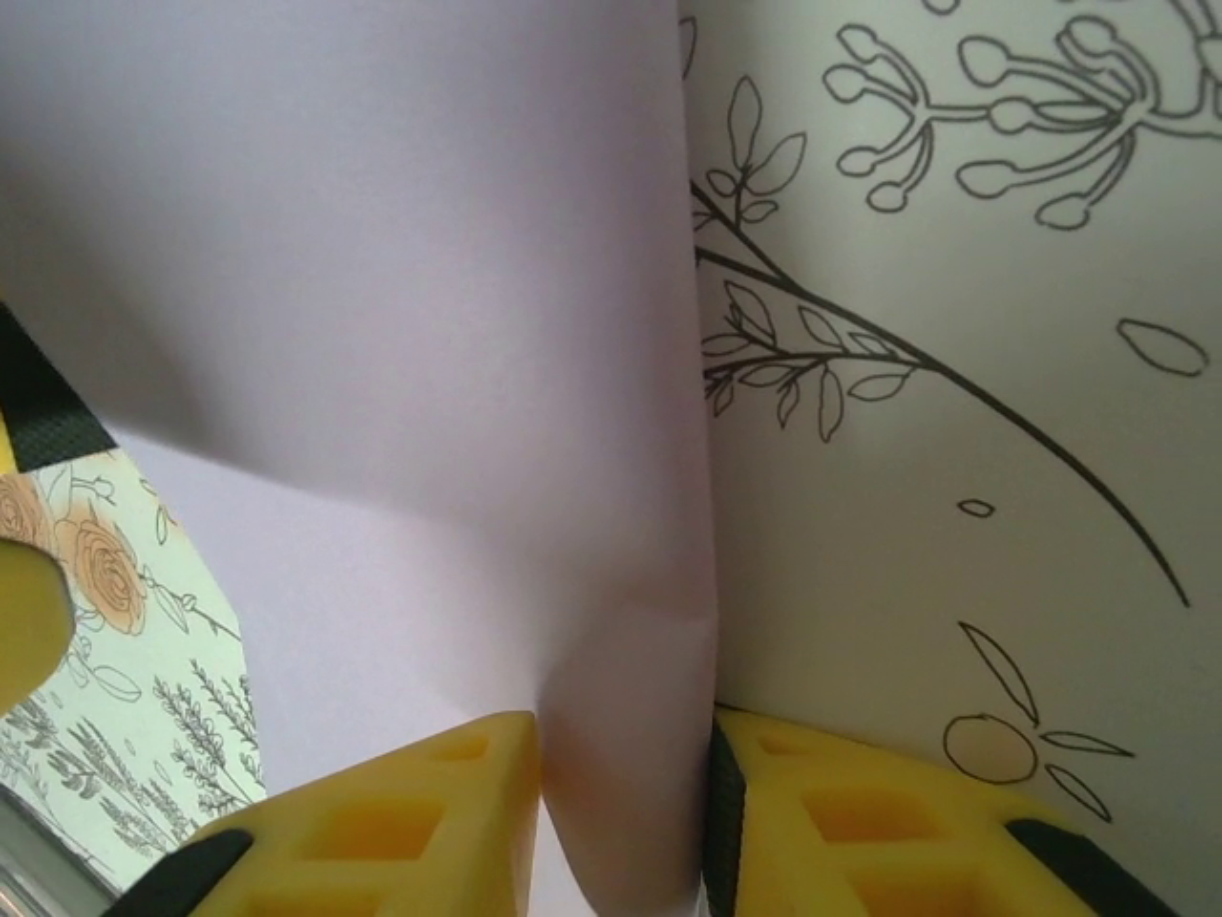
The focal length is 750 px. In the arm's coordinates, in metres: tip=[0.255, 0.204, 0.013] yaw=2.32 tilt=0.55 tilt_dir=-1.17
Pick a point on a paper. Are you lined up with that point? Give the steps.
Paper: at (354, 256)
Spot straight below the gripper: (626, 742)
Gap right in the image ≈ -0.037 m
Gap up in the image ≈ 0.059 m
Image right, in the arm's axes = (cos(yaw), sin(yaw)) = (cos(2.32), sin(2.32)) = (-0.681, 0.732)
Image up, in the arm's axes = (-sin(yaw), cos(yaw)) = (-0.732, -0.681)
Move = gap right × image right + gap up × image up = -0.037 × (-0.681, 0.732) + 0.059 × (-0.732, -0.681) = (-0.018, -0.067) m
New position = tip + move = (0.255, 0.204) + (-0.018, -0.067) = (0.237, 0.137) m
Length of the move = √((-0.018)² + (-0.067)²) = 0.069 m
Lined up (within 0.02 m)? 0.069 ≥ 0.02, so no
